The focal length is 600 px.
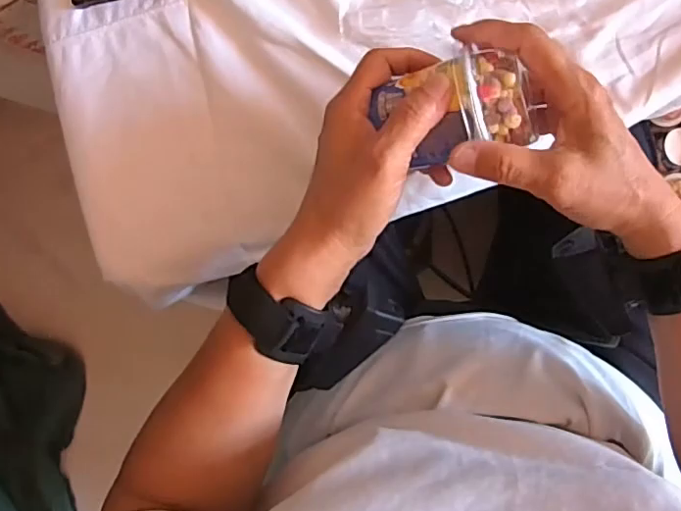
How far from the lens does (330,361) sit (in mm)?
353

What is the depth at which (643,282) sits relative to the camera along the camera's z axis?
0.30 metres

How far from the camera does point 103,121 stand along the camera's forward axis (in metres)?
0.41

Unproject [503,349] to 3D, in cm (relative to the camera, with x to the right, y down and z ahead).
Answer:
(11.0, 6.7, 40.2)

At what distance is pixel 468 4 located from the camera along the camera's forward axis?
37.7cm

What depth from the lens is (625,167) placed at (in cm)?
27.2

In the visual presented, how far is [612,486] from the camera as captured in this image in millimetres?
252

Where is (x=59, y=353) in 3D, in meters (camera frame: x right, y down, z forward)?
(-0.491, 0.185, 0.968)

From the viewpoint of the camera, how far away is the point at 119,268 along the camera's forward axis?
0.42 m

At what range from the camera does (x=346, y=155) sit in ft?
0.97

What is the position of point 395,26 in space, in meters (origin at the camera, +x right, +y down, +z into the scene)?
(0.036, -0.151, 0.379)

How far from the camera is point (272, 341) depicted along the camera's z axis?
0.31 meters
